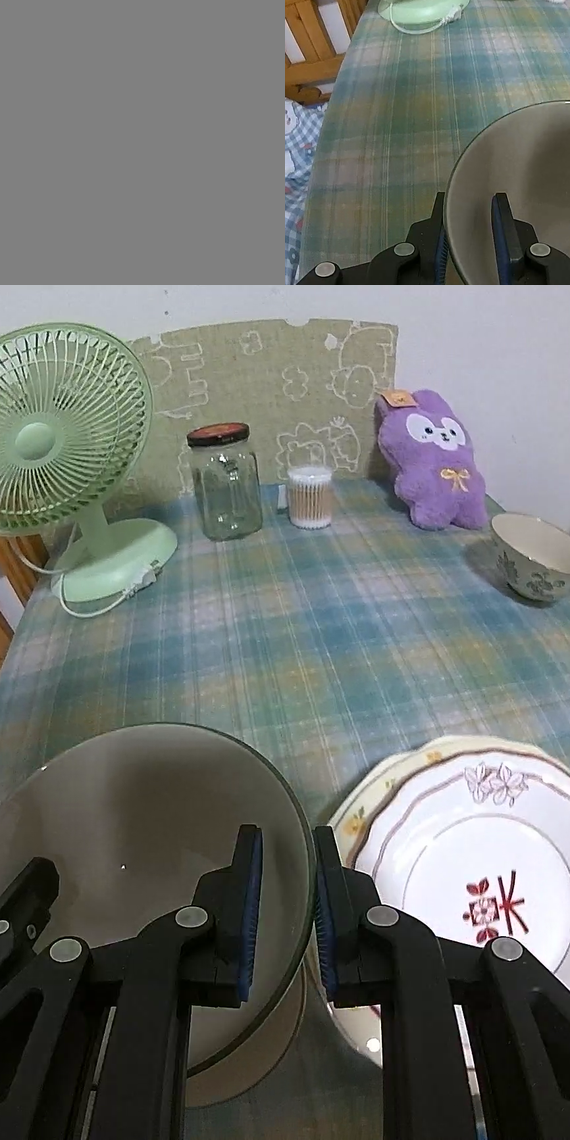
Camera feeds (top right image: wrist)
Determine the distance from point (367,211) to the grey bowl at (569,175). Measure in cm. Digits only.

18.3

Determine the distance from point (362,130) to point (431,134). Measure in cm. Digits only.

8.2

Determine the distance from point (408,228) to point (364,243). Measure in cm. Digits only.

4.4

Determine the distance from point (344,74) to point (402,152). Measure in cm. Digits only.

16.4

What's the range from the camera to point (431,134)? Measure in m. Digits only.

0.280

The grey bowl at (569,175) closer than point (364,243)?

Yes

